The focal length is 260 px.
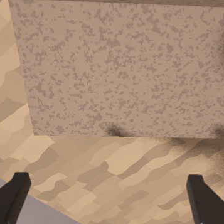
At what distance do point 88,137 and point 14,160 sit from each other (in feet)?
0.385

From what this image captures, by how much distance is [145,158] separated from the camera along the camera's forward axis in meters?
0.378

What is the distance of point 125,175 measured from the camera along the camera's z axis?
0.399 metres

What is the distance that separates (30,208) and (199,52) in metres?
0.634

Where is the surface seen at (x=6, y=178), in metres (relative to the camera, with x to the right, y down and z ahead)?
(-0.160, 0.100, 0.403)

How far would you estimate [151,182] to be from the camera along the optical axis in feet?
1.333

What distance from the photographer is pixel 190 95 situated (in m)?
0.213

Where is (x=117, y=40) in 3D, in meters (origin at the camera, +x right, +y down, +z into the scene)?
(0.004, -0.052, 0.189)

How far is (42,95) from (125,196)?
27.2cm

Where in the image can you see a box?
(134, 64)

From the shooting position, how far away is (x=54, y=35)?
0.616 feet

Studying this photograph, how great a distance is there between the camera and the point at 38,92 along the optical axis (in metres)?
0.214

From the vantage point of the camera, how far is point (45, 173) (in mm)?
397

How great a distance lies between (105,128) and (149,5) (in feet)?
0.361

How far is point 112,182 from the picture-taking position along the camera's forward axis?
40.7 cm
